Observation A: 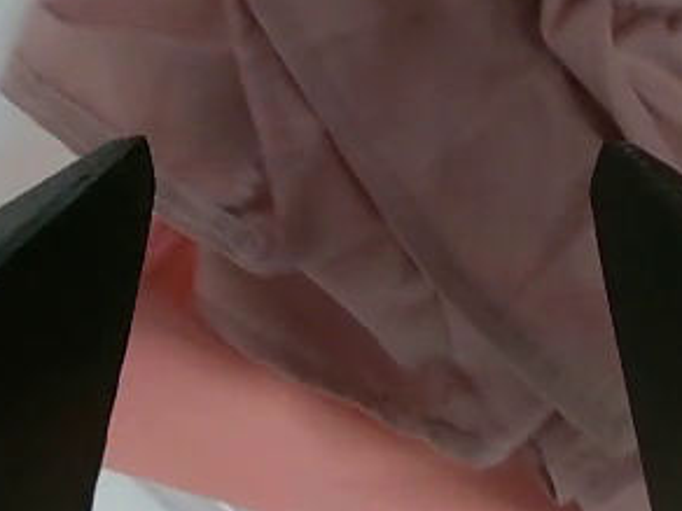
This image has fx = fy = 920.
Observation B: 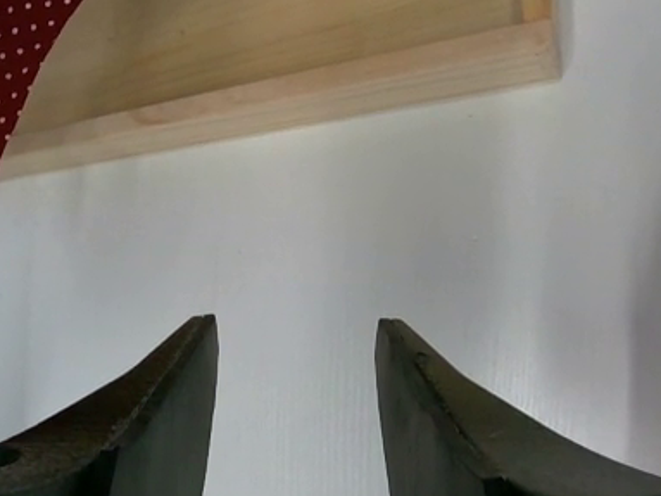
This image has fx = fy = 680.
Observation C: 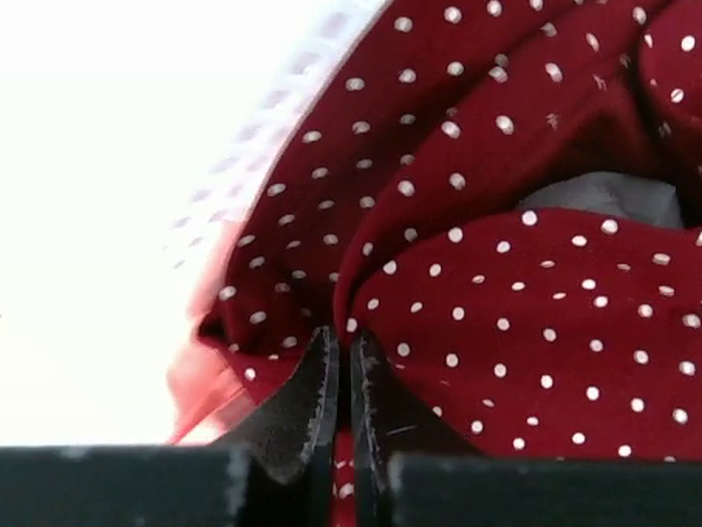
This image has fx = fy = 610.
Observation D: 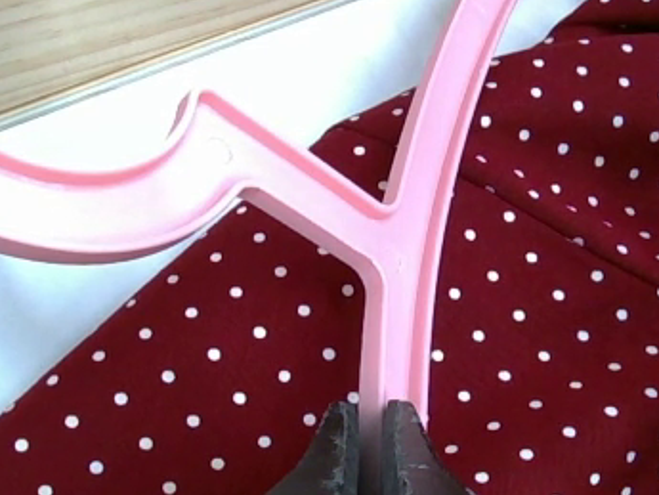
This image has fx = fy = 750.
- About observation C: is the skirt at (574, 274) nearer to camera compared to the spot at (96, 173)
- yes
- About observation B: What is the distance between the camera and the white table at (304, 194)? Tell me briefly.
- The z-distance from the camera to the white table at (304, 194) is 48.4 cm.
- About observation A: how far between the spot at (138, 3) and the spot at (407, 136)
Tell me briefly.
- The 3D distance between the spot at (138, 3) and the spot at (407, 136) comes to 7.2 cm.
